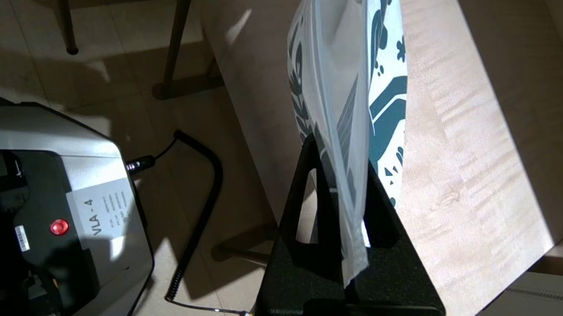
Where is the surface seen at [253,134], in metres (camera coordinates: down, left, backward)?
(-0.018, 0.020, -0.256)

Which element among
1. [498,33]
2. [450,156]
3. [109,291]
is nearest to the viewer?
[450,156]

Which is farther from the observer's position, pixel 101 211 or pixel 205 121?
pixel 205 121

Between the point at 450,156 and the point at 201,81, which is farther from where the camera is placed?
the point at 201,81

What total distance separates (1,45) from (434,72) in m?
1.033

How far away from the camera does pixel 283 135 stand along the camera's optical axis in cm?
23.3

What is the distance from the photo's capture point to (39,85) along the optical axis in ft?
2.894

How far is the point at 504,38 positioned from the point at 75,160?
0.693 m

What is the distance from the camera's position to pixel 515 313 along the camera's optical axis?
0.551 m

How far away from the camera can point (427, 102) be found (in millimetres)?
268

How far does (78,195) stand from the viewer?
2.104ft

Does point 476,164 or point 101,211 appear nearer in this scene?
point 476,164

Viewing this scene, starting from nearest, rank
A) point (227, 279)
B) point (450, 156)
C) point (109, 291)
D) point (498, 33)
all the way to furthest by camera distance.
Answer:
point (450, 156) < point (498, 33) < point (109, 291) < point (227, 279)

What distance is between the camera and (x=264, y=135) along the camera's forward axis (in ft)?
0.791

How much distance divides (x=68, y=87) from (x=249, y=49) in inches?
33.75

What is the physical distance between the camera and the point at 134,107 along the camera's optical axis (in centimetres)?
94.4

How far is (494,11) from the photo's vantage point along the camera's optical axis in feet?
1.058

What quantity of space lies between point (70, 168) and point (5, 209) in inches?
4.85

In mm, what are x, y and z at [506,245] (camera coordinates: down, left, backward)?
(74, -190, -275)

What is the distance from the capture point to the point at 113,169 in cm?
66.6

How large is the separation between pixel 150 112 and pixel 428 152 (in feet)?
2.787

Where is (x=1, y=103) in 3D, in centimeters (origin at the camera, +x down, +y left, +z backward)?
(-9.7, 48.9, -62.0)

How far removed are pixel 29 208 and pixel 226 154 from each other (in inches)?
19.03
